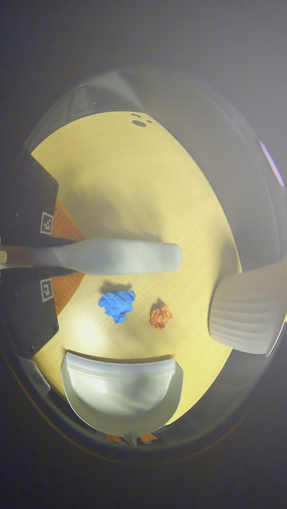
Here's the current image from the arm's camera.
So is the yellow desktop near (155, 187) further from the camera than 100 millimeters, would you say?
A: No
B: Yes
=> B
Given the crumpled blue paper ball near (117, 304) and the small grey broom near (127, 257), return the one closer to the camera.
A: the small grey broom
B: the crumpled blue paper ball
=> A
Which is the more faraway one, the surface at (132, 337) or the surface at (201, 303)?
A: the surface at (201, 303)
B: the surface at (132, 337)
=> A
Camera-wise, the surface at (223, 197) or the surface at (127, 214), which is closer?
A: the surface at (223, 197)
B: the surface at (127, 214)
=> B
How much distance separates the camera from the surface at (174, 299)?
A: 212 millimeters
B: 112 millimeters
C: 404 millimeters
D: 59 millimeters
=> A
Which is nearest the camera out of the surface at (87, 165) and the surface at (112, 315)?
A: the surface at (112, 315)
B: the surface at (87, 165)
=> A
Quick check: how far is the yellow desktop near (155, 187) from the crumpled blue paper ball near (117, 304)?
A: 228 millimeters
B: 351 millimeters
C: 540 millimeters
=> A
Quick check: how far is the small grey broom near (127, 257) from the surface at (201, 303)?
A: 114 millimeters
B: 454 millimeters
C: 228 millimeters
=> C
